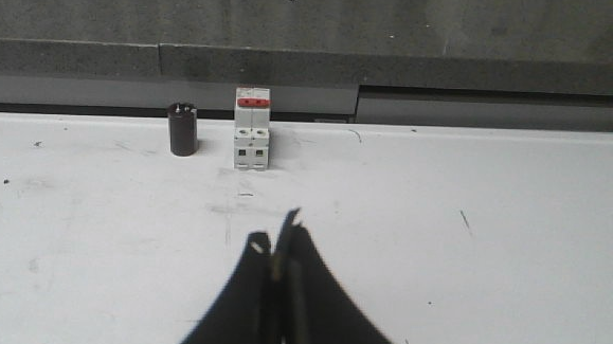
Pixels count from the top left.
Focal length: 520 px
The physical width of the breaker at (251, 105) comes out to 3 centimetres.
